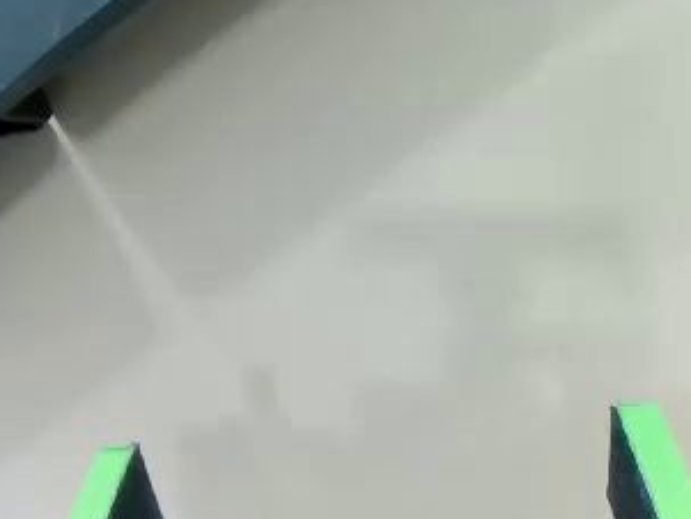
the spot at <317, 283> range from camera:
25.5 centimetres.
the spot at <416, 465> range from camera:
24.7 centimetres.
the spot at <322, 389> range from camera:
25.3 centimetres.
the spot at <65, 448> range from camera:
26.7 centimetres.
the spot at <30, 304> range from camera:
27.2 centimetres.
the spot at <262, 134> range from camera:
26.0 centimetres.
